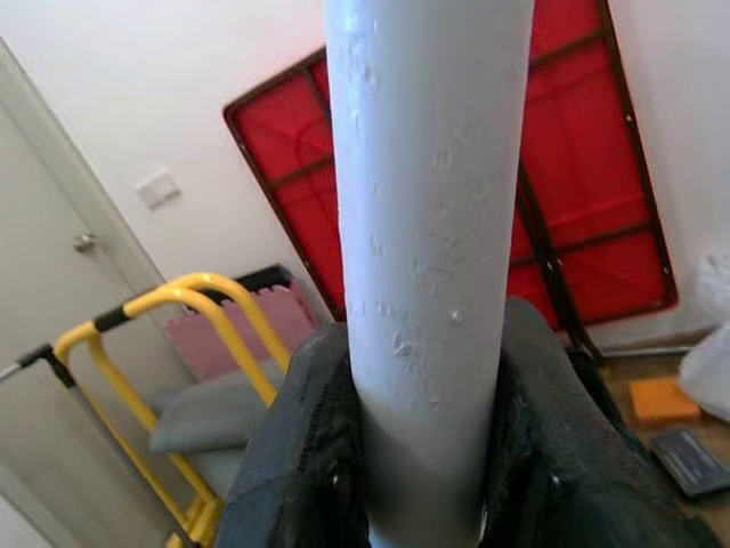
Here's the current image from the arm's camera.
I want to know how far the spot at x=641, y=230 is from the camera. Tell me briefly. The range from the camera to the spot at x=641, y=230 is 0.952 meters.
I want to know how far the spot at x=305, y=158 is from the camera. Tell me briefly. The range from the camera to the spot at x=305, y=158 is 1.100 meters.
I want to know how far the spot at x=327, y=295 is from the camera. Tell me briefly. The range from the camera to the spot at x=327, y=295 is 1.251 meters.
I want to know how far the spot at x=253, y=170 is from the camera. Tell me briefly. The range from the camera to the spot at x=253, y=170 is 1.133 meters.
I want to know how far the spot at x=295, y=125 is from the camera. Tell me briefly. The range from the camera to the spot at x=295, y=125 is 1.069 meters.
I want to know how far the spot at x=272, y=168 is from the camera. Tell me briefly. The range from the camera to the spot at x=272, y=168 is 1.140 meters.
